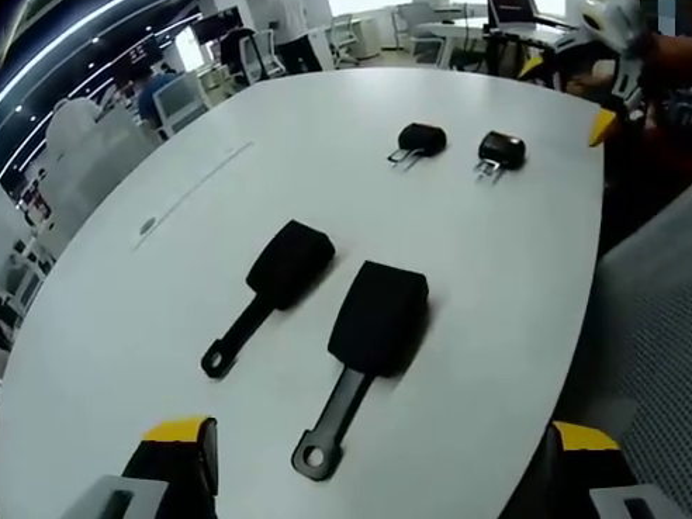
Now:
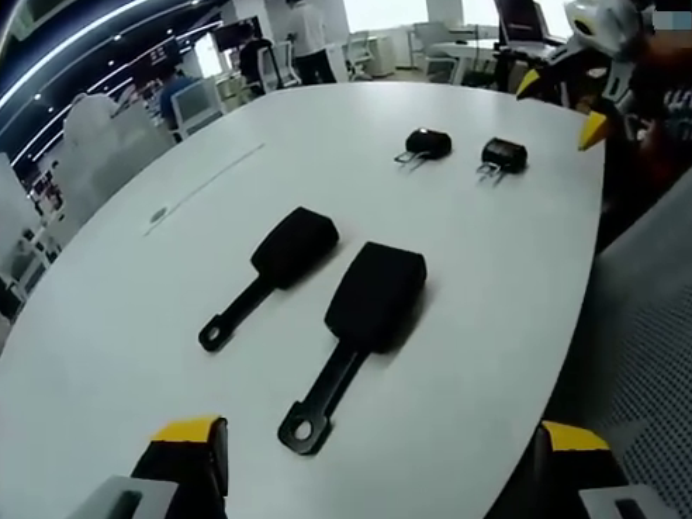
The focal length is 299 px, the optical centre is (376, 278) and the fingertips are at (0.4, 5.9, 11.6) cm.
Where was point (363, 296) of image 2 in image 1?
[365, 321]
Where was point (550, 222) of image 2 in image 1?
[552, 225]
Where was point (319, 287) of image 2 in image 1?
[319, 305]
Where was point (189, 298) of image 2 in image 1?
[187, 321]
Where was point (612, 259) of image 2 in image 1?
[615, 265]
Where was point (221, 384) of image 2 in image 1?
[229, 411]
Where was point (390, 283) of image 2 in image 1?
[391, 306]
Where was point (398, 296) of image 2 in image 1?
[401, 318]
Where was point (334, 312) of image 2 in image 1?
[336, 339]
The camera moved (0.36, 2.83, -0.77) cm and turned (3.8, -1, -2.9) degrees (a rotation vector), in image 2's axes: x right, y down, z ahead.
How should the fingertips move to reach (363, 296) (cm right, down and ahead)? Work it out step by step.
In image 1: (365, 321)
Lens distortion: small
Without the rotation = (365, 321) rotated by (-3.8, 1, 2.9) degrees = (367, 341)
Disparity in y = 341 - 296 = 45 px
Pixels from centre = 341 - 278 = 63 px
Depth = (focal length · move down - pixels from centre · move ahead) / disparity = (299 · 2.83 - 63 · (-0.77)) / 45 = (846.17 - (-48.51)) / 45 = 894.68 / 45 = 19.9 cm
Right of the camera = (x - centre x) · depth / focal length = (363 - 376) · 19.9 / 299 = -0.9 cm
Down from the camera = (y - centre y) · depth / focal length = (296 - 278) · 19.9 / 299 = 1.2 cm
From the fingertips = (right, down, depth) - fingertips = (-0.9, 1.2, 19.9) - (0.4, 5.9, 11.6) = (-1.3, -4.7, 8.3) cm
Would closing now pinch that exact spot? no
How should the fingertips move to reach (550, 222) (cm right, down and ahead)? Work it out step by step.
In image 1: (552, 225)
Lens distortion: significant, but it mostly cancels in the depth
Without the rotation = (552, 225) rotated by (-3.8, 1, 2.9) degrees = (560, 254)
Disparity in y = 254 - 222 = 32 px
Pixels from centre = 254 - 278 = -24 px
Depth = (focal length · move down - pixels from centre · move ahead) / disparity = (299 · 2.83 - (-24) · (-0.77)) / 32 = (846.17 - 18.48) / 32 = 827.69 / 32 = 25.9 cm
Right of the camera ≈ 17.5 cm
Down from the camera ≈ -5.6 cm
From the fingertips = (right, down, depth) - fingertips = (17.5, -5.6, 25.9) - (0.4, 5.9, 11.6) = (17.1, -11.5, 14.3) cm
Would closing now pinch that exact spot? no
